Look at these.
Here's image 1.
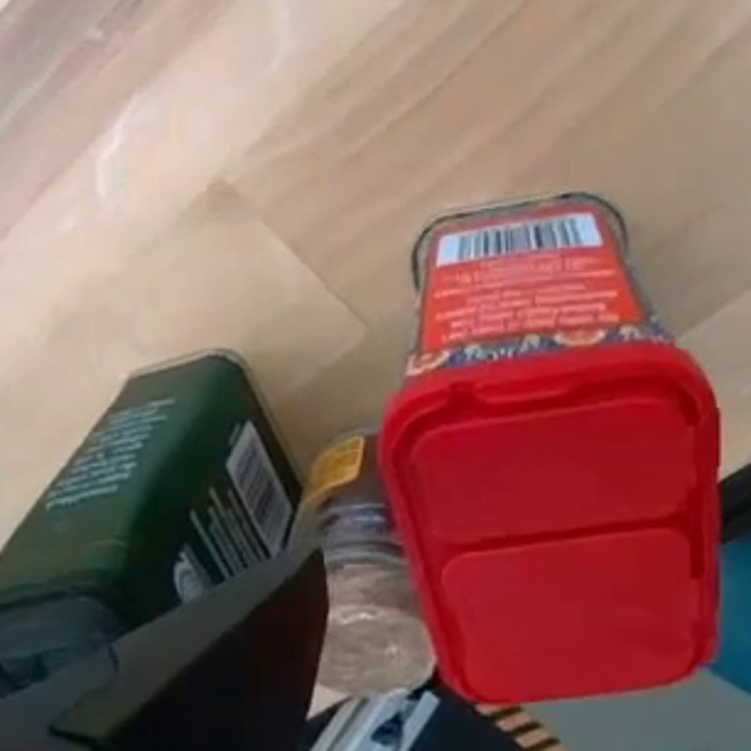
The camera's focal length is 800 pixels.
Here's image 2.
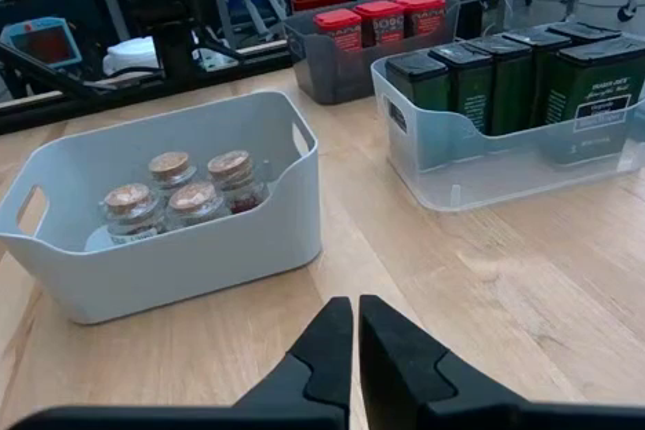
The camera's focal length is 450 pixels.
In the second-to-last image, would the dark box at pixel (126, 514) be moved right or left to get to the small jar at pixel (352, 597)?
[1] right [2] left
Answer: 1
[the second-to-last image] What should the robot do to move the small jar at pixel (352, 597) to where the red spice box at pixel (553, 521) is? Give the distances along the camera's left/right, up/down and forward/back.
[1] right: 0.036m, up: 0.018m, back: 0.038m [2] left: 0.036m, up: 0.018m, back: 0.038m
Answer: 1
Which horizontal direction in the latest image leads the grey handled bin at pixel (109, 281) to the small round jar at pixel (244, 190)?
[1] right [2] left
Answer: 1
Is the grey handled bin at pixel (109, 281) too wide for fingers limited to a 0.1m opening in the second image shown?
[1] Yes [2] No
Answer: 1
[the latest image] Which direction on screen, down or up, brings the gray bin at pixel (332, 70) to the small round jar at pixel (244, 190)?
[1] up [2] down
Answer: 2
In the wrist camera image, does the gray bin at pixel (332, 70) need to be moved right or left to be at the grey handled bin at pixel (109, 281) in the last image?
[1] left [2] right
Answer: 1
